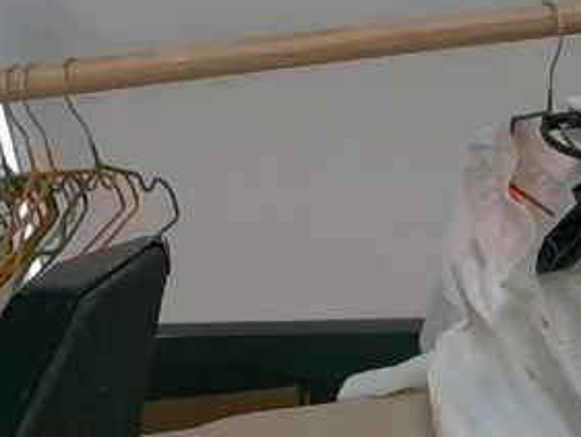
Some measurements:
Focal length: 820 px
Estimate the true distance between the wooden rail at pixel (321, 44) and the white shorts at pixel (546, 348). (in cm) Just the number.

30.7

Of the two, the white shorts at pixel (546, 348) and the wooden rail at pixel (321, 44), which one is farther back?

wooden rail

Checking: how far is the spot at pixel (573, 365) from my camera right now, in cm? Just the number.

58.5

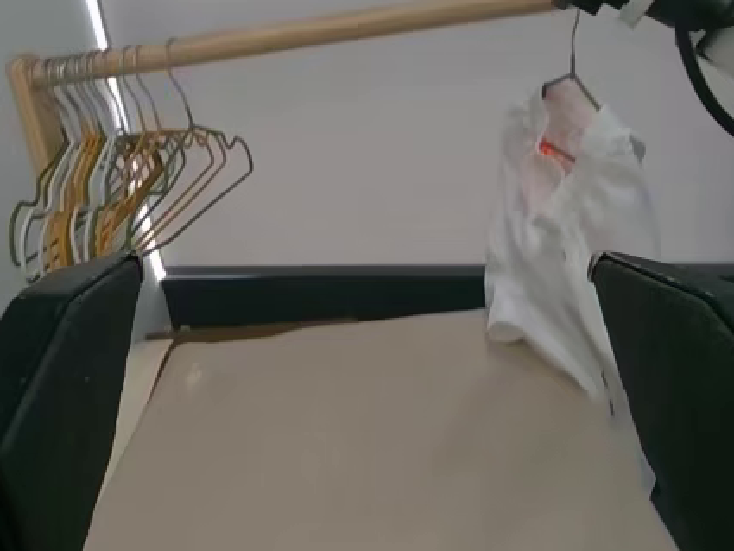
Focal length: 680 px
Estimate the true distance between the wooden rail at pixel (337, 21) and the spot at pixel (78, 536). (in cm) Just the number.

65.8

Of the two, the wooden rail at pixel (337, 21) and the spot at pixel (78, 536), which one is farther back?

wooden rail at pixel (337, 21)

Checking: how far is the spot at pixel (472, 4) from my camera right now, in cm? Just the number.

60.7

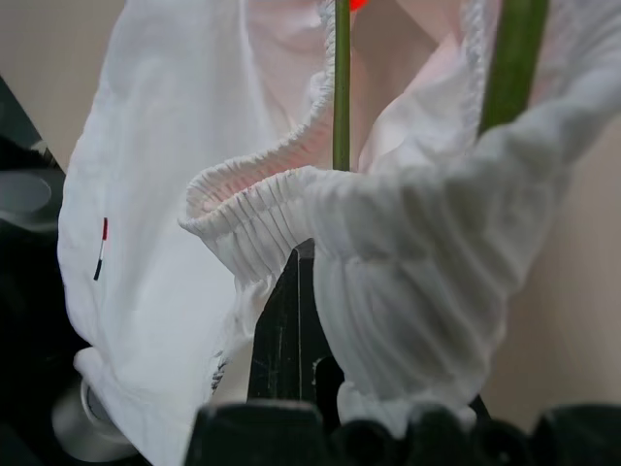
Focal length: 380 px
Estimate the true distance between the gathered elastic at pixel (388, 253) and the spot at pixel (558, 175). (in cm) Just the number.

5.0

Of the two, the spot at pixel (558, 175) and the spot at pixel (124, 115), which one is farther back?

spot at pixel (124, 115)

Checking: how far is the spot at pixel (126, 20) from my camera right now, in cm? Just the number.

23.0

